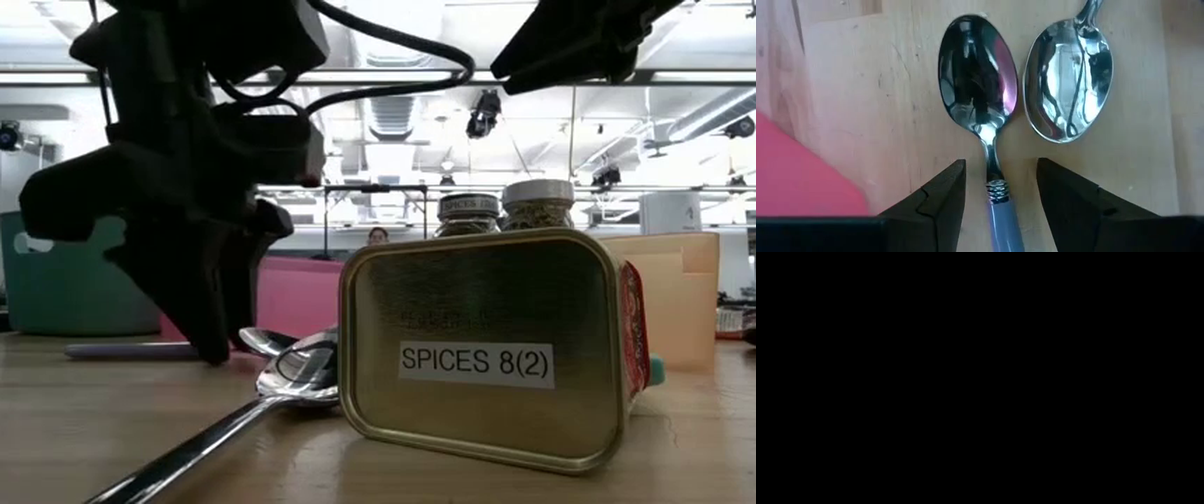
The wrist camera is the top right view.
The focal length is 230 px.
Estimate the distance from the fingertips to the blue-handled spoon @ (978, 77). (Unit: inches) The gap is 1.7 inches.
